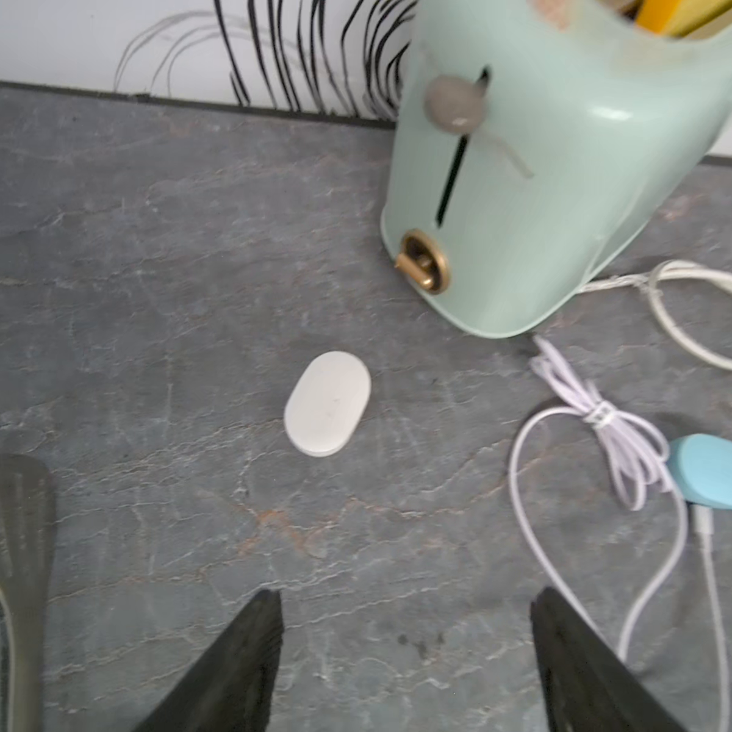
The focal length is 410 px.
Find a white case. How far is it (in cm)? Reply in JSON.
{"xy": [327, 403], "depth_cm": 23.6}
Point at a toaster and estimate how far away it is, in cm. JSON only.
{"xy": [552, 190], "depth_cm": 17.1}
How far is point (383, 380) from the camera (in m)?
0.27
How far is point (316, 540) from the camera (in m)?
0.24
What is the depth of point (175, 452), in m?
0.24
